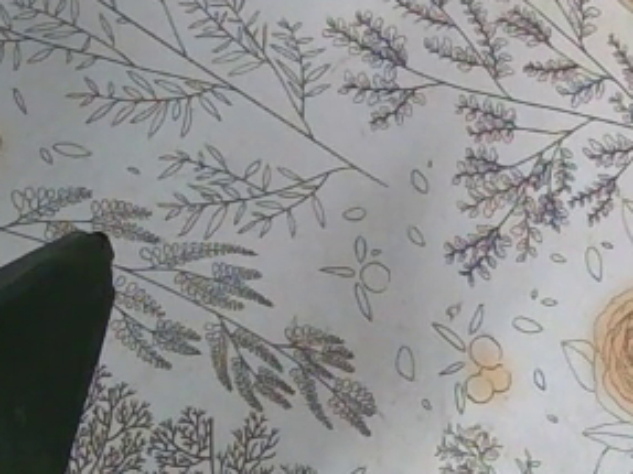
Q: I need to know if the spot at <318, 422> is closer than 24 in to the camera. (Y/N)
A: Y
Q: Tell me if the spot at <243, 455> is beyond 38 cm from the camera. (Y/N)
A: N
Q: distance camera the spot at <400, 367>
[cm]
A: 25.6 cm
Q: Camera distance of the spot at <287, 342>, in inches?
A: 9.9 in
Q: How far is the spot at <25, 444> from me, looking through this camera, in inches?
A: 4.9 in
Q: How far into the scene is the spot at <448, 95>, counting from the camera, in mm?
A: 267 mm
